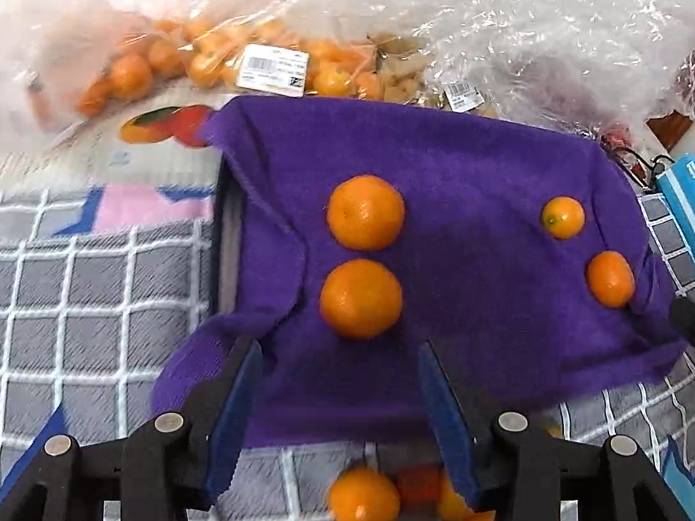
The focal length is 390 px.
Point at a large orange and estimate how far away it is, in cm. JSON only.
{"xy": [363, 295], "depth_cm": 18.8}
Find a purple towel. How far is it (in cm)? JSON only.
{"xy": [486, 281], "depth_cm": 24.0}
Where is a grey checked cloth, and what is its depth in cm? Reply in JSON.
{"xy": [9, 321], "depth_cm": 17.0}
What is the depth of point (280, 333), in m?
0.197
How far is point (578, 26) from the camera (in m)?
0.238
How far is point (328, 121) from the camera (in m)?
0.257
